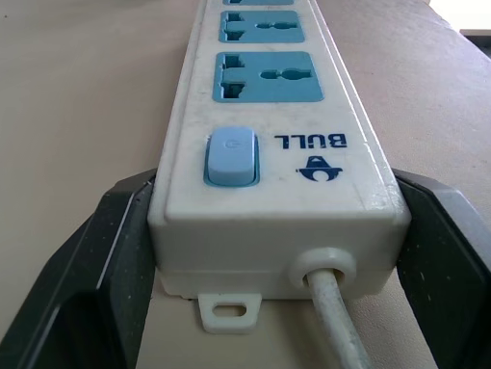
What's the depth of the power strip in this frame? Give it in centimeters. Tell me briefly.
8.4 centimeters, roughly.
Before I do anything, I need to know how wide the small blue switch is. Give it in centimeters. Answer in a sentence.
It's about 1.1 centimeters across.
Camera distance of the small blue switch? Give it in centimeters. Tell me briefly.
8.8 centimeters from the camera.
